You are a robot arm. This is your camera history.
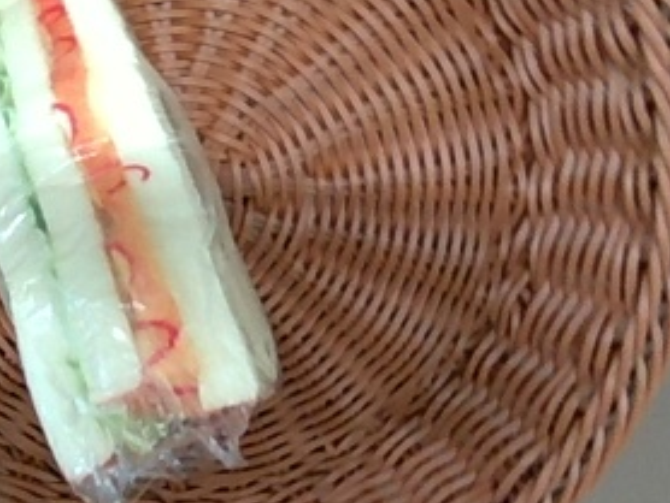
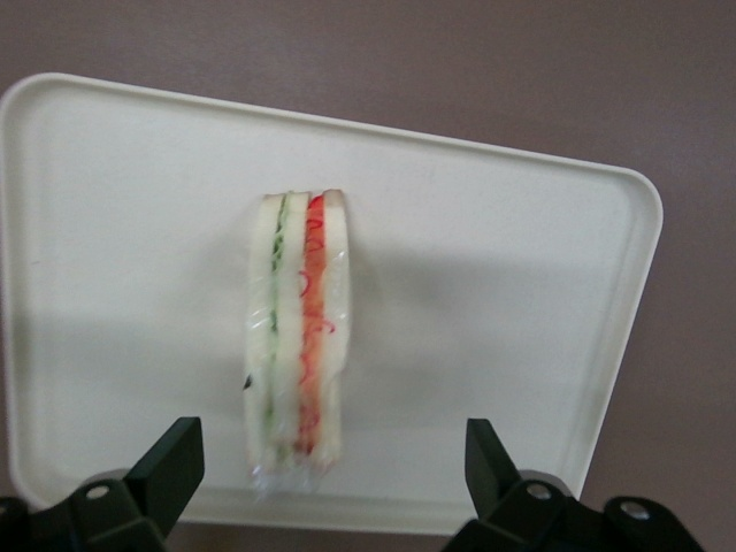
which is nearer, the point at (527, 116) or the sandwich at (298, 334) the sandwich at (298, 334)
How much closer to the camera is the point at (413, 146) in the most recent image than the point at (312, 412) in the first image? 63mm
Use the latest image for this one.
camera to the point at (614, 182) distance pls approx. 274mm
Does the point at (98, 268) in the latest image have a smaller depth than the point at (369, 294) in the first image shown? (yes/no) yes
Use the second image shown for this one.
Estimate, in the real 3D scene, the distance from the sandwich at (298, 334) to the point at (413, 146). approx. 133mm
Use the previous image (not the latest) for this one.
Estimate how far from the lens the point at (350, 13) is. approx. 292mm
